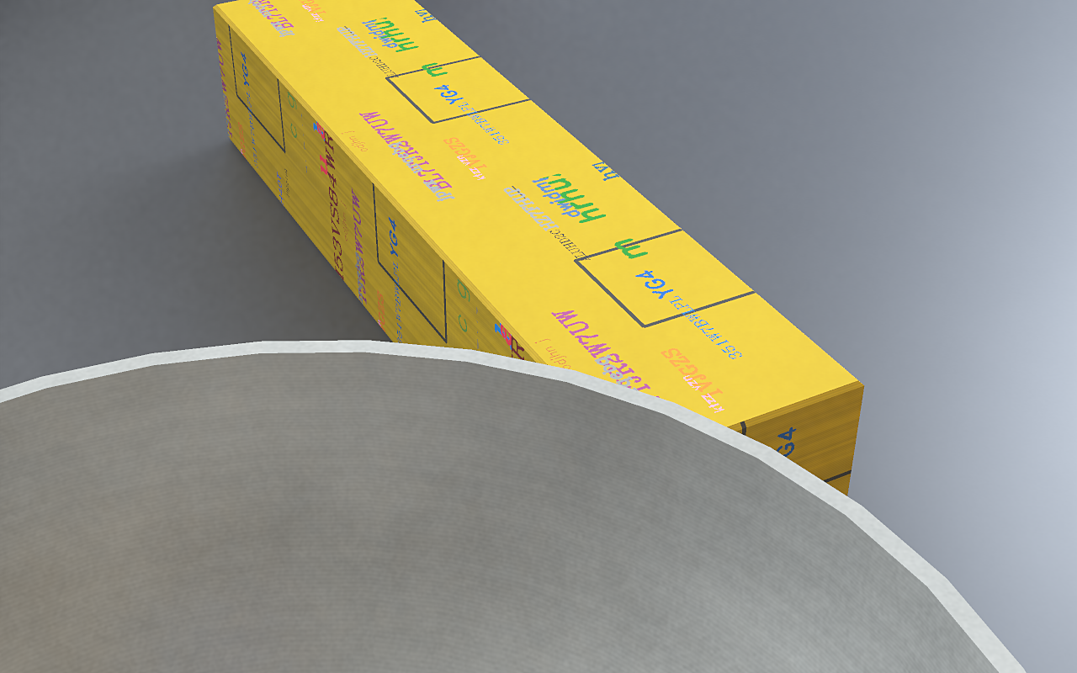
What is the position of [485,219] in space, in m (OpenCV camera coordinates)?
(-0.010, -0.022, 0.307)

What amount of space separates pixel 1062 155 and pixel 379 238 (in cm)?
18.5

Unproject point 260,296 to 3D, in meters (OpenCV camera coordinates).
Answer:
(-0.061, -0.009, 0.351)

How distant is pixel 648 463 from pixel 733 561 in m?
0.018

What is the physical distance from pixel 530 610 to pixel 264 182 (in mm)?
186

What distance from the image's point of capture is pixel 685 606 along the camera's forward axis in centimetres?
22.6

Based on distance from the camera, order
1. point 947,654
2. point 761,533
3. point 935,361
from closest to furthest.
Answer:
point 947,654 → point 761,533 → point 935,361

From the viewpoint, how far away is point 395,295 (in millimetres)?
327

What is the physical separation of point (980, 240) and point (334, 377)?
19.3 centimetres

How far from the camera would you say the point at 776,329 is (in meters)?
0.278

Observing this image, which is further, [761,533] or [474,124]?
[474,124]

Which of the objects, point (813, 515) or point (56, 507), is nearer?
point (813, 515)

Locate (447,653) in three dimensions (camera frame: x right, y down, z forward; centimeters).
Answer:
(-1.4, 4.7, 23.8)

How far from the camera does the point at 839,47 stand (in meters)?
0.456

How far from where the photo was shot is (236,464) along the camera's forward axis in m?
0.238

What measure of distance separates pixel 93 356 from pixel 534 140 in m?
0.102

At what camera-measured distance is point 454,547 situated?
0.786 feet

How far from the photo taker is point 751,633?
219mm

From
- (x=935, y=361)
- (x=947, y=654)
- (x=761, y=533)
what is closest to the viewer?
(x=947, y=654)

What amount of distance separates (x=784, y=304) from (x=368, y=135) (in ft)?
0.318

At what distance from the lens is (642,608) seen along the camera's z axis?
9.01 inches

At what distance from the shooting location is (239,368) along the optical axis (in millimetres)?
233
